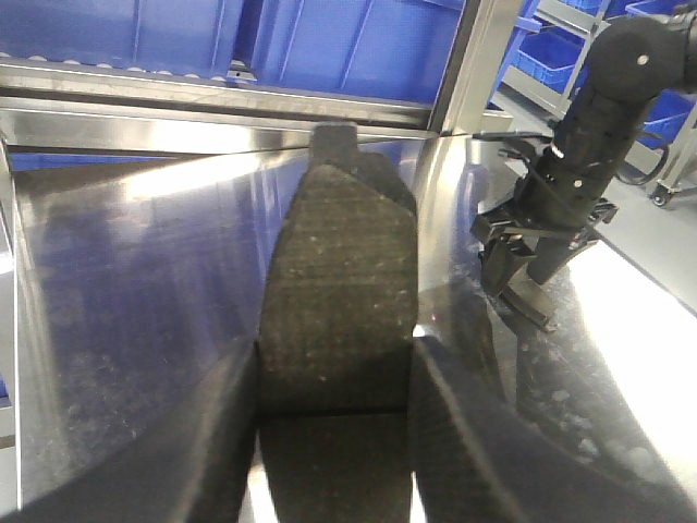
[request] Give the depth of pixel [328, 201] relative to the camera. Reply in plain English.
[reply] The camera's distance to pixel [328, 201] comes out to 104mm.
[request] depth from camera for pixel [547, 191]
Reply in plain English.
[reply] The camera sees pixel [547, 191] at a depth of 459mm.
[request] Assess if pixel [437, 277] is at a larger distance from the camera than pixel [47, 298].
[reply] yep
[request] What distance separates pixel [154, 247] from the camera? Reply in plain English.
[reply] As far as I can tell, pixel [154, 247] is 493mm from the camera.
